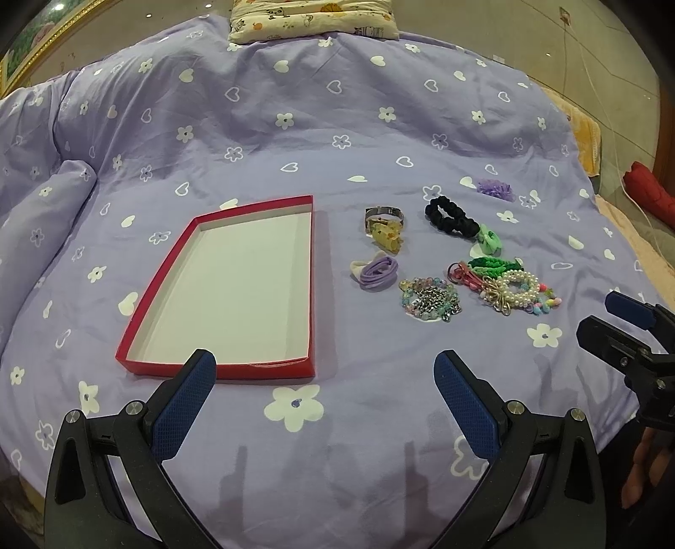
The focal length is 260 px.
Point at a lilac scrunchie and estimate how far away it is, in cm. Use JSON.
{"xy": [378, 273], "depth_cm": 28.5}
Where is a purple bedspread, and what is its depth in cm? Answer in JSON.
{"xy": [186, 123], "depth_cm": 46.8}
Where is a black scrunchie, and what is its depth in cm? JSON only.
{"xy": [458, 221], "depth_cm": 32.6}
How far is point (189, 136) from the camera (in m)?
0.48
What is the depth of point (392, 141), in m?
0.54
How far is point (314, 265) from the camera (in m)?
0.31
